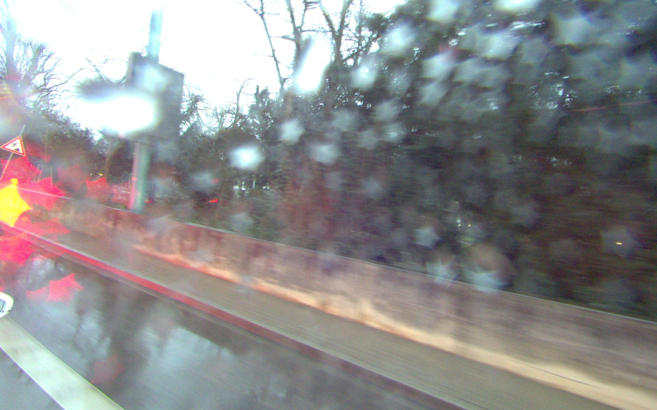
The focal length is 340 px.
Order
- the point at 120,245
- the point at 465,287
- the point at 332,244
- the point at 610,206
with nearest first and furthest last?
the point at 610,206
the point at 465,287
the point at 332,244
the point at 120,245

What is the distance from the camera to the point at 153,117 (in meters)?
7.99

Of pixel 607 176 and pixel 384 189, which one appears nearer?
pixel 607 176

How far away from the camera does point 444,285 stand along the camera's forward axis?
602 cm

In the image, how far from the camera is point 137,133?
25.9ft

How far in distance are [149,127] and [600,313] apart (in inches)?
361

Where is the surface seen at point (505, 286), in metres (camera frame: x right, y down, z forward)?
(2.96, 1.17, 5.68)

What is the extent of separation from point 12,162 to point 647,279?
28.5 meters

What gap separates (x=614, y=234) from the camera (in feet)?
14.7

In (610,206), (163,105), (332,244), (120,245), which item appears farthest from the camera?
(163,105)

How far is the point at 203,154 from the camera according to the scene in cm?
1464

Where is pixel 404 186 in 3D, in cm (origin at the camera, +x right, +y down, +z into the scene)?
(137, -49, 620)

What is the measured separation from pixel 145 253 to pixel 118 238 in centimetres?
116

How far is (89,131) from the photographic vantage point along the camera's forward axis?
556 inches

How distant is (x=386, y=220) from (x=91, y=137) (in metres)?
14.2

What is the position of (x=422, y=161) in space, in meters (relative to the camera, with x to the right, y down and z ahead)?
(1.99, -1.09, 7.26)

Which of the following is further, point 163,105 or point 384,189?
point 163,105

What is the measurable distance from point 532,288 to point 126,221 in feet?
26.3

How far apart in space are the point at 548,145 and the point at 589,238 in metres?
1.42

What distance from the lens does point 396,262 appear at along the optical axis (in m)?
6.04

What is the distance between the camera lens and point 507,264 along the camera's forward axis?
17.9ft

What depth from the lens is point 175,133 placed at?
850 cm

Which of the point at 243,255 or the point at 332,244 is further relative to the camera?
the point at 332,244
